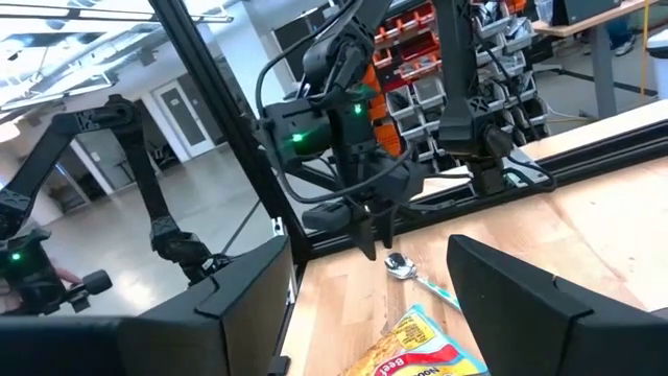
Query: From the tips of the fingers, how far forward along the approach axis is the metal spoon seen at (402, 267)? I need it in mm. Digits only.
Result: 341
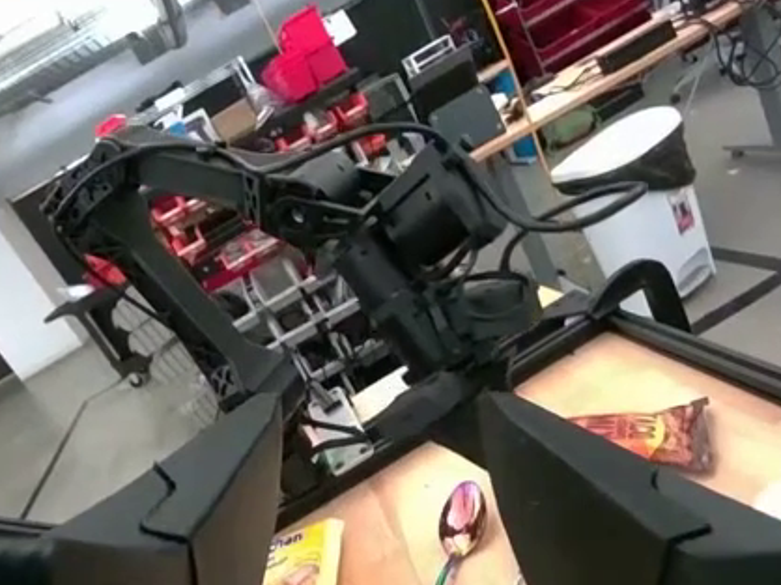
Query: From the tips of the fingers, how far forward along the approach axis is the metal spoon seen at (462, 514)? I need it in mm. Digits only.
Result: 307
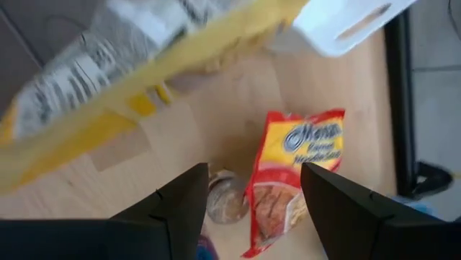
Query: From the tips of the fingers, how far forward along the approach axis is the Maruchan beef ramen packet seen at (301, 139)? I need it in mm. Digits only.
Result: 97
